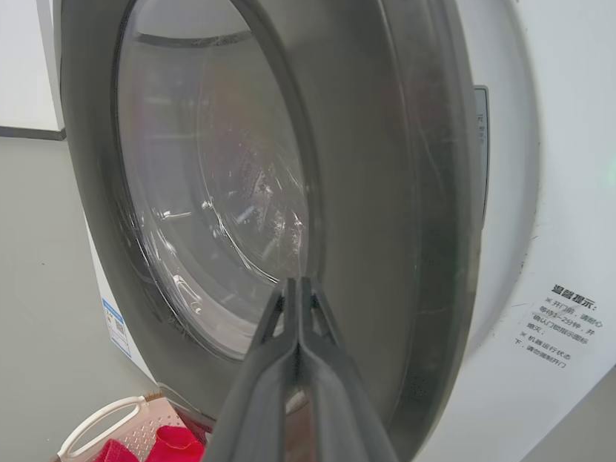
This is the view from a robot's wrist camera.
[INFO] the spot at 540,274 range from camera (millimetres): 229
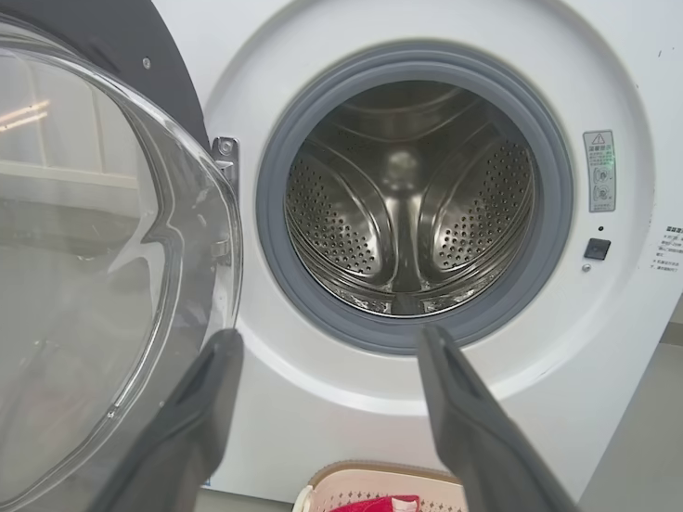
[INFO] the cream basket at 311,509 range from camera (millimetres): 538
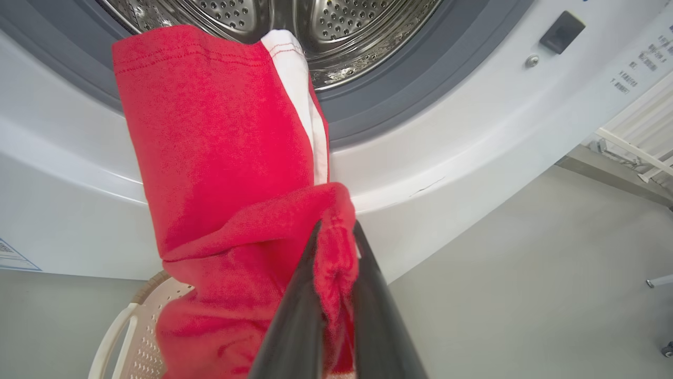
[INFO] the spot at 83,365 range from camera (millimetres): 305
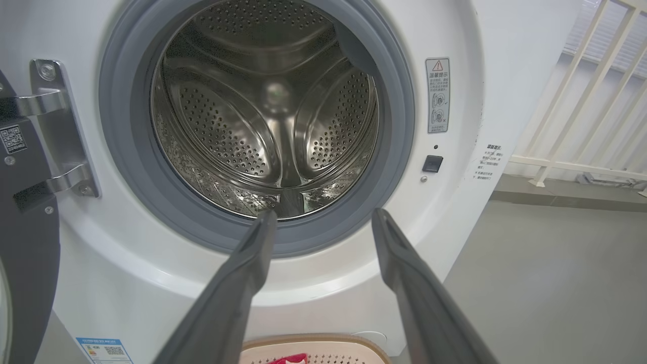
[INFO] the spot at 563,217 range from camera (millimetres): 1417
